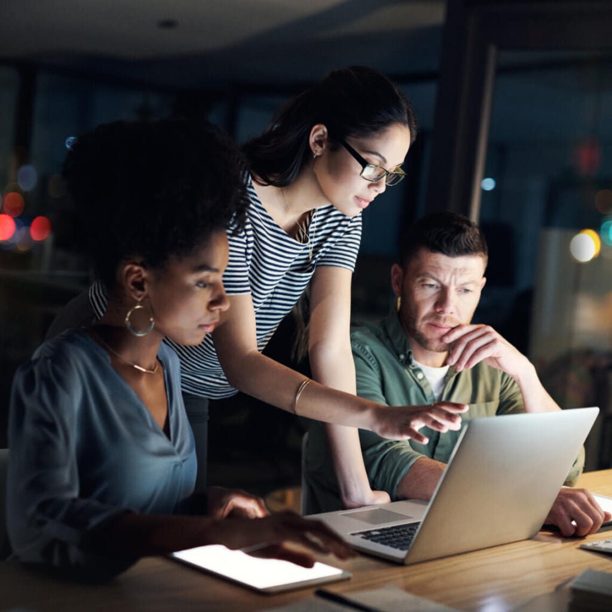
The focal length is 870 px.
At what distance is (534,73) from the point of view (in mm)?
3668

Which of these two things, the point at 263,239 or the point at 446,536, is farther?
the point at 263,239

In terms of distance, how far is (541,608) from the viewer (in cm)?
115

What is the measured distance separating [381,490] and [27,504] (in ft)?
2.90

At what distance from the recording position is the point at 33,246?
3803 mm

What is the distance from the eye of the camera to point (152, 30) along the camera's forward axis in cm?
401

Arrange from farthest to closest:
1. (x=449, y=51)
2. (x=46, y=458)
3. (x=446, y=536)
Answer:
(x=449, y=51), (x=446, y=536), (x=46, y=458)

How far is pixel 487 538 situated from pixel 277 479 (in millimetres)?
3162

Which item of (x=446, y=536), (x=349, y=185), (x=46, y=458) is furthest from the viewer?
(x=349, y=185)

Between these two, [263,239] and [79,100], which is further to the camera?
[79,100]

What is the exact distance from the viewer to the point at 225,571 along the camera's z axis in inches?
46.5

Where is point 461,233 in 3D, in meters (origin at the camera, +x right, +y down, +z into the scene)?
(0.37, -0.17, 2.09)

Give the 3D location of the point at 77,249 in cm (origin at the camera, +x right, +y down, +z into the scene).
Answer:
(-101, -25, 386)

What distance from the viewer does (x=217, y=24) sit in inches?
159

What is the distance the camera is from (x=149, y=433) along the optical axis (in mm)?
1228

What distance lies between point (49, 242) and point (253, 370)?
2523 mm

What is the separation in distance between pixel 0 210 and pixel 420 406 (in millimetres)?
2871

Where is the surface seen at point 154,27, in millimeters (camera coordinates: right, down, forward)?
(-693, -1273, 3992)

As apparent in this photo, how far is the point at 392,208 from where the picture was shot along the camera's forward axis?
176 inches

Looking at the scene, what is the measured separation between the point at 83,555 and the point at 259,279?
846 millimetres

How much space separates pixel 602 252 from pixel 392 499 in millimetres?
2306

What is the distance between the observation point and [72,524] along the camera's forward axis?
1050 mm
